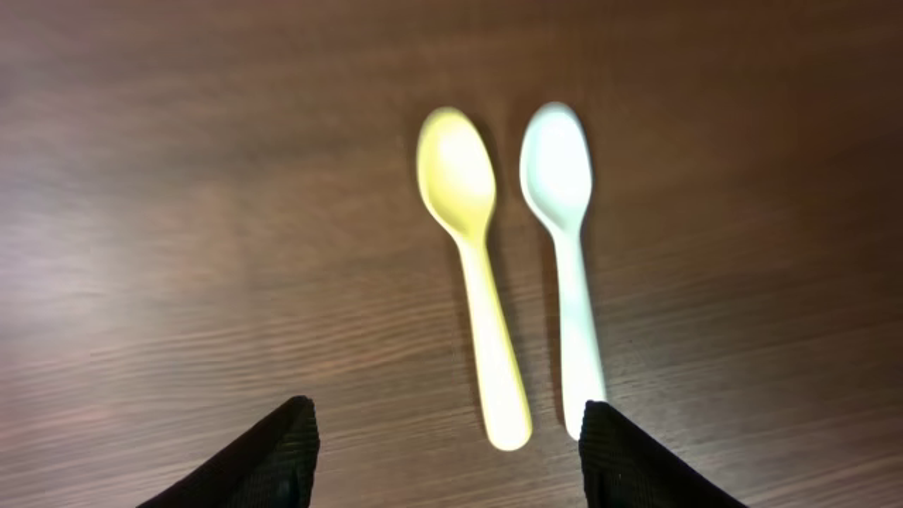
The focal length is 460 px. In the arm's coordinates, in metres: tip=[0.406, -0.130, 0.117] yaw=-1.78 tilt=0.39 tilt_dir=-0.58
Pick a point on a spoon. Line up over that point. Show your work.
Spoon: pixel (456, 178)
Going straight down, the gripper lands at: (410, 309)
Gap right in the picture: about 0.020 m
Gap up in the picture: about 0.060 m
Picture right, in the arm's axes = (cos(yaw), sin(yaw)) = (cos(-1.78), sin(-1.78)) = (-0.208, -0.978)
Picture up, in the arm's axes = (-sin(yaw), cos(yaw)) = (0.978, -0.208)
Move = gap right * picture right + gap up * picture up = 0.020 * (-0.208, -0.978) + 0.060 * (0.978, -0.208) = (0.055, -0.032) m
Goal = tip + move = (0.406, -0.130) + (0.055, -0.032) = (0.461, -0.162) m
Length of the move = sqrt(0.055^2 + (-0.032)^2) = 0.064 m
Lined up already (within 0.02 m)? 0.064 >= 0.02, so no
